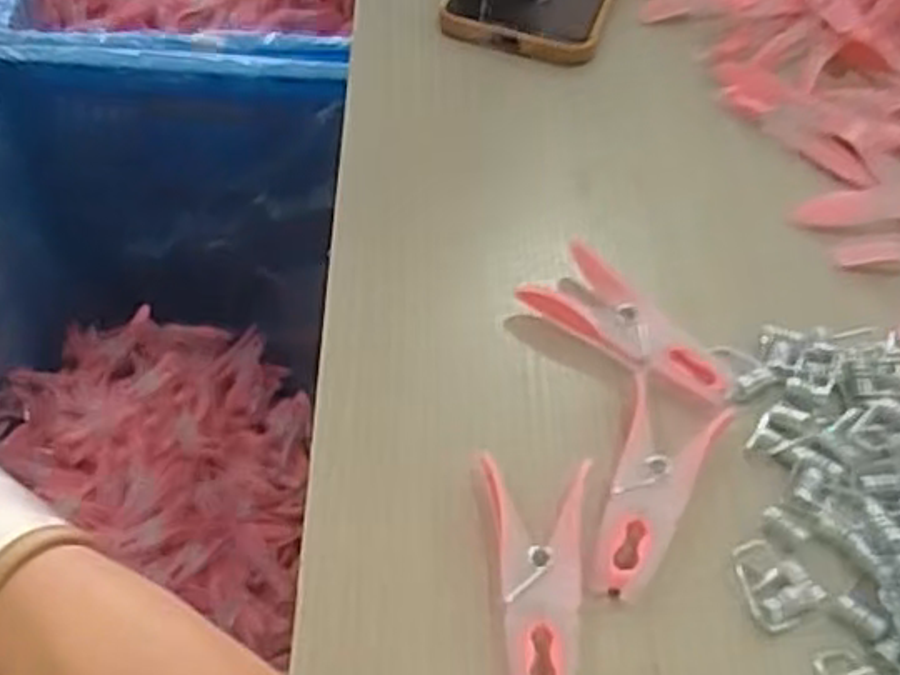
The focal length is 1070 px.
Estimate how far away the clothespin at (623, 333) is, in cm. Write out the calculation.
Edge pixels: (570, 252), (730, 386)
Actual span ≈ 7.3 cm
Span in the image = √((730 − 570)² + (386 − 252)²) = 209 px
Depth = focal length × actual span ÷ span in the image = 1070 × 7.3 ÷ 209 = 37.4 cm
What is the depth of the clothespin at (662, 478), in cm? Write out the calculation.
Edge pixels: (707, 417), (632, 596)
Actual span ≈ 6.0 cm
Span in the image = √((707 − 632)² + (596 − 417)²) = 194 px
Depth = focal length × actual span ÷ span in the image = 1070 × 6.0 ÷ 194 = 33.1 cm
